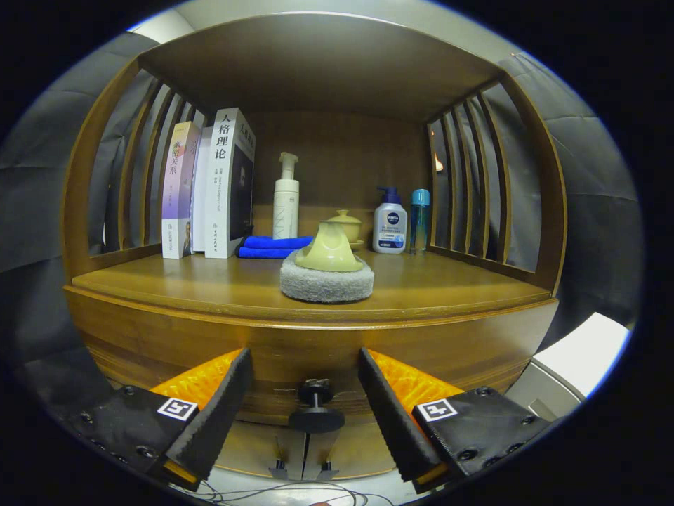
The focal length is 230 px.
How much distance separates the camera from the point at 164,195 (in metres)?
0.243

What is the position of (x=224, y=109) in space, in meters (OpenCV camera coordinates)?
(-0.163, -0.260, 0.255)

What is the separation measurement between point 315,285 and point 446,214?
0.403m

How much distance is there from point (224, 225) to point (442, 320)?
0.933 ft

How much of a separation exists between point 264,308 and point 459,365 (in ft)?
0.534

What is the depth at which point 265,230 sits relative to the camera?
0.455 meters

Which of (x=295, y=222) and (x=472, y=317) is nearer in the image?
(x=472, y=317)

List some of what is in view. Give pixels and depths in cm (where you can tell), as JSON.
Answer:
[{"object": "black block", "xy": [127, 429]}, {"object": "black coded marker", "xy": [177, 408], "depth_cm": 4.9}]

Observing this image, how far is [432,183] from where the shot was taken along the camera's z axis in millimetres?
472

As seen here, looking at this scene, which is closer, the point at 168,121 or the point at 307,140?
the point at 168,121

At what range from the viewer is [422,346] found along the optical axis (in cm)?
13.9

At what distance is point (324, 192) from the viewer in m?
0.470

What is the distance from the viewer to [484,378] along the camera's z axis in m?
0.155

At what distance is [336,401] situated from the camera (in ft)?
0.444

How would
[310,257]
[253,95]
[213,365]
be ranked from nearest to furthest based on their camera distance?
[213,365] → [310,257] → [253,95]

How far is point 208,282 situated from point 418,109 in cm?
54.7

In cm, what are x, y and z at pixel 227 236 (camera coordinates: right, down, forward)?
(-14.9, -2.7, 28.9)

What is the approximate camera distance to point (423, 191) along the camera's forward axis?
0.402 m
